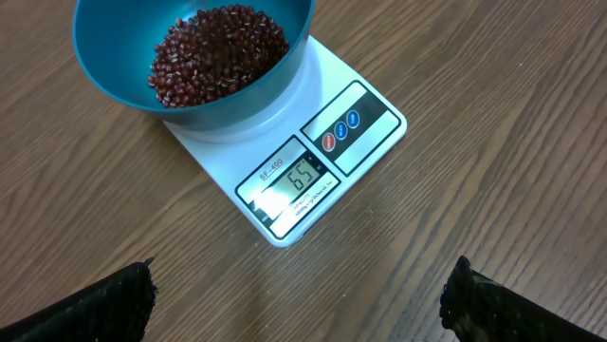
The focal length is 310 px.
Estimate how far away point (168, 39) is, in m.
0.269
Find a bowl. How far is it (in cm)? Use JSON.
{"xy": [119, 28], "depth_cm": 23.8}
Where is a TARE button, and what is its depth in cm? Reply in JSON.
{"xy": [340, 126], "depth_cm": 25.8}
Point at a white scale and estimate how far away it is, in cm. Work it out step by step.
Position in the image: (285, 169)
Endpoints: (223, 189), (354, 71)
Size in the image = √((354 - 223)² + (189 - 71)²) = 176 px
Real size ≈ 15.1 cm
Distance = focal length · real size / size in the image = 310 · 15.1 / 176 = 26.6 cm
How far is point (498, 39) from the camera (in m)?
0.291
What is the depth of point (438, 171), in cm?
25.8
